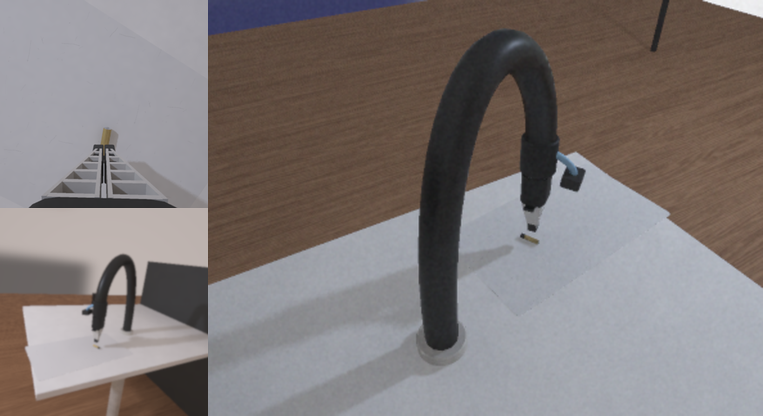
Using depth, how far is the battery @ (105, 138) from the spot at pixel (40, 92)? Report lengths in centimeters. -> The distance is about 9.9 cm.
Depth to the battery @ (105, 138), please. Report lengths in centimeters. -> Roughly 16.6 cm.
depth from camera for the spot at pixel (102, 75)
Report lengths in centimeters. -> Depth: 16.8 cm.
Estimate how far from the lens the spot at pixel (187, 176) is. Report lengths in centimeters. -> Roughly 18.8 cm from the viewpoint.
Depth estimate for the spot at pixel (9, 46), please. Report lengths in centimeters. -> About 15.8 cm.
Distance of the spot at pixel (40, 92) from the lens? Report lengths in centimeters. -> 16.6 cm.
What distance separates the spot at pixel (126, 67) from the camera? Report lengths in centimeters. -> It's roughly 16.9 cm from the lens.
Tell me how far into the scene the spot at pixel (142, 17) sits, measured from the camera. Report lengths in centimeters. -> Depth: 16.5 cm.
